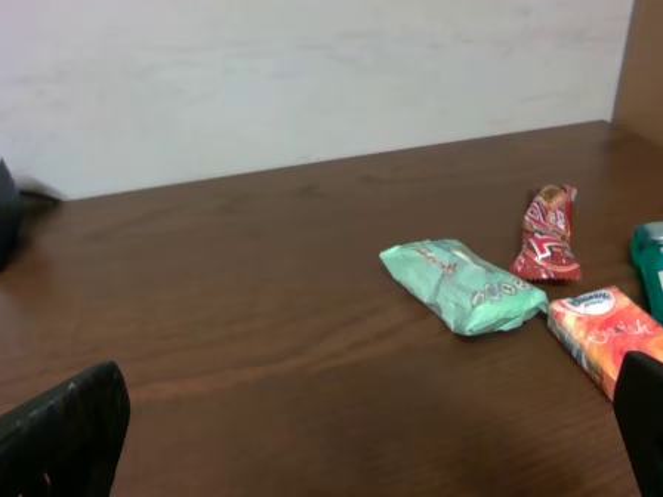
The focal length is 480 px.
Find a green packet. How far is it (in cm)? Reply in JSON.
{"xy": [480, 298], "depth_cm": 32.3}
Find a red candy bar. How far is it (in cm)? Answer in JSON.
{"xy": [546, 262], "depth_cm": 37.1}
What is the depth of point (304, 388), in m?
0.306
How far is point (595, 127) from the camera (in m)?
0.658
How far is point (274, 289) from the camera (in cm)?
39.4
